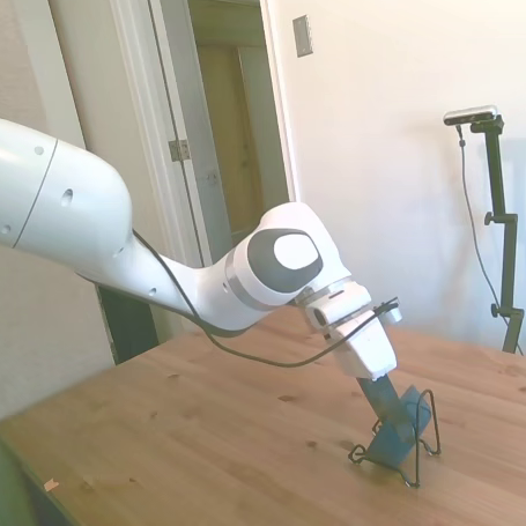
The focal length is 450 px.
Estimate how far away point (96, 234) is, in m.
0.41
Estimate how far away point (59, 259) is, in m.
0.43
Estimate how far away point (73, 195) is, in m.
0.39
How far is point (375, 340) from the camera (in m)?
0.53
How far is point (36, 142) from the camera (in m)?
0.39
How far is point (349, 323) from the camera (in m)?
0.54
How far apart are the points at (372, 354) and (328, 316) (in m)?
0.07
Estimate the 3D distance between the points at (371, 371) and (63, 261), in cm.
34.0
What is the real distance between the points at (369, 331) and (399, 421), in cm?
13.0
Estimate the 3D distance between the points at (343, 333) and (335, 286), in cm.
8.1
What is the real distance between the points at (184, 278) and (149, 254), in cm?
5.3
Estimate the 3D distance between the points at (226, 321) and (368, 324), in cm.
18.3
